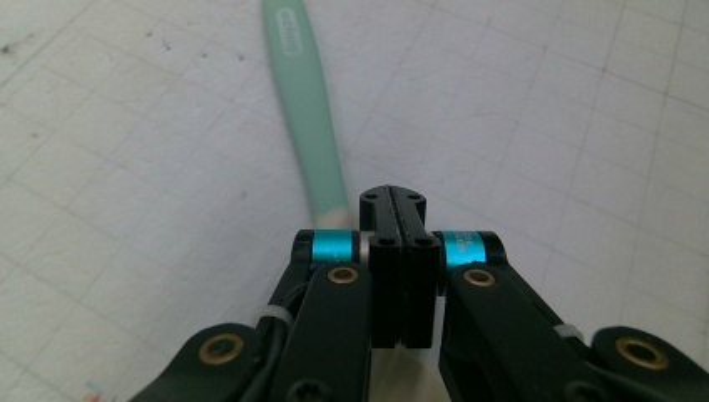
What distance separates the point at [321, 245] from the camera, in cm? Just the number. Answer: 8.0
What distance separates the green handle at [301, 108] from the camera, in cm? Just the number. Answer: 13.1
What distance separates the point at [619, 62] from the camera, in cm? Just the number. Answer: 14.3
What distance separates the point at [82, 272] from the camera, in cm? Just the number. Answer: 10.8
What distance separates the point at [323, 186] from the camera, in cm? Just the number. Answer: 11.8
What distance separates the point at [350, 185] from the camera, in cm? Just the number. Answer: 12.1
